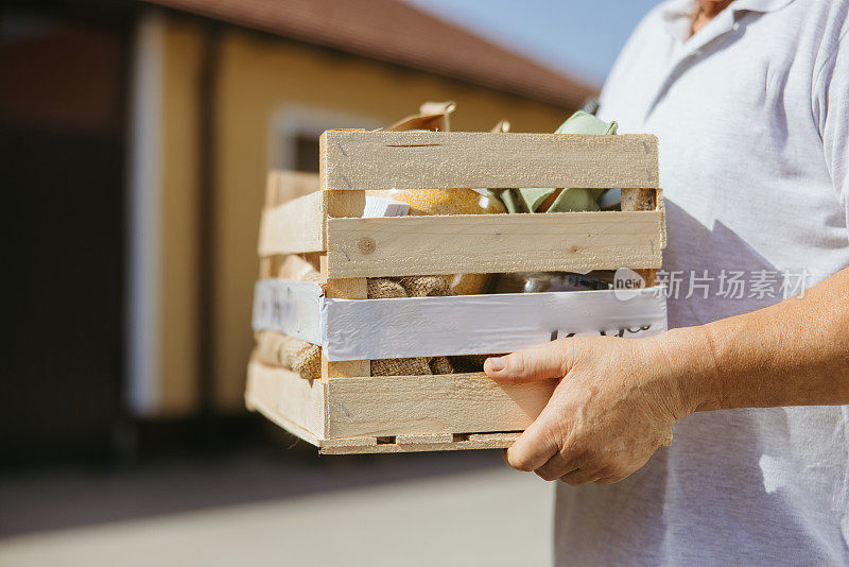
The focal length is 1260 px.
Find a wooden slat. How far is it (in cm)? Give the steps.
Location: (492, 242)
Edges: (327, 248), (661, 239)
Size in the image = √((661 − 327)² + (248 − 239)²) = 334 px
True size ≈ 27.6 cm
Depth = focal length × true size / size in the image = 1260 × 27.6 / 334 = 104.1 cm
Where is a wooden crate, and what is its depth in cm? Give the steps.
Location: (443, 252)
Edges: (252, 408), (653, 137)
Size in the image = √((653 − 252)² + (408 − 137)²) = 484 px
True size ≈ 39.9 cm
Depth = focal length × true size / size in the image = 1260 × 39.9 / 484 = 103.9 cm
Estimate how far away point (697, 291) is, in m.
1.134
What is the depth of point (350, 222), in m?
1.023
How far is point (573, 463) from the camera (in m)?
1.022
